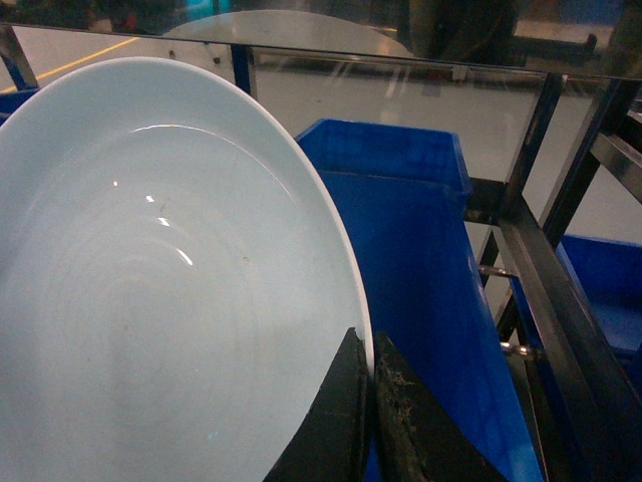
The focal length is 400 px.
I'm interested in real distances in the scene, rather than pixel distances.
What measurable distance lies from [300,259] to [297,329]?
0.020 m

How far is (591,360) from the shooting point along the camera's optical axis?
0.504m

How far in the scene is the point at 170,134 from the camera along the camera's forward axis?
13.0 centimetres

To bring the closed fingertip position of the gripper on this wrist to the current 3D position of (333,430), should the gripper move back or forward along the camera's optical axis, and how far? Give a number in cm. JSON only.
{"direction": "back", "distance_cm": 3.4}

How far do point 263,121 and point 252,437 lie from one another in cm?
8.7

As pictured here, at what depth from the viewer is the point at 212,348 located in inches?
4.87

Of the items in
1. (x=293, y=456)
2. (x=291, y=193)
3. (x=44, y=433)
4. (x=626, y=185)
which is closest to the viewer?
(x=293, y=456)

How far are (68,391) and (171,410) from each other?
1.62 inches

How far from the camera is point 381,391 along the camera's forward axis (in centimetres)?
8.0

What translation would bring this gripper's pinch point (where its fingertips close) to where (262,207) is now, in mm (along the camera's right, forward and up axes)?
(-28, 17, 36)

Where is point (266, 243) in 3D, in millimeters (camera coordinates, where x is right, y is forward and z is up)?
(-18, 119, 2)

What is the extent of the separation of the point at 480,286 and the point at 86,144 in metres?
0.324

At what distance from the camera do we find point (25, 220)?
143 mm

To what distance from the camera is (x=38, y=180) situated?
14.1cm

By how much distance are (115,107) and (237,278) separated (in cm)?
6.9

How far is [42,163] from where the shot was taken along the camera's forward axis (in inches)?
5.45

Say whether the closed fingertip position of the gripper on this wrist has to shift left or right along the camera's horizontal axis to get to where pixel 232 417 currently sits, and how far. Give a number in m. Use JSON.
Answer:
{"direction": "left", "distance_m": 0.036}

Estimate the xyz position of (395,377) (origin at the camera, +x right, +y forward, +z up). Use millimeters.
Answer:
(14, 80, -25)

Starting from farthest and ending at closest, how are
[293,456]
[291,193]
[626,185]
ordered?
1. [626,185]
2. [291,193]
3. [293,456]

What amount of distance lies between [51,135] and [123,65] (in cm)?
3.9

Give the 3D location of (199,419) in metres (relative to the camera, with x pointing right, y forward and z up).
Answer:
(-0.038, 0.122, -0.051)

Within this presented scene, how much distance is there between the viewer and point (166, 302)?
5.11 inches

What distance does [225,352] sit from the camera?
0.122 m

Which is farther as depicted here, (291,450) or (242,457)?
(242,457)

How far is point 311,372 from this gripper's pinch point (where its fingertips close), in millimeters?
19

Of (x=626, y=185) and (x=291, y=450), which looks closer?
(x=291, y=450)

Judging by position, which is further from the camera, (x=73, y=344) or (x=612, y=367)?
(x=612, y=367)
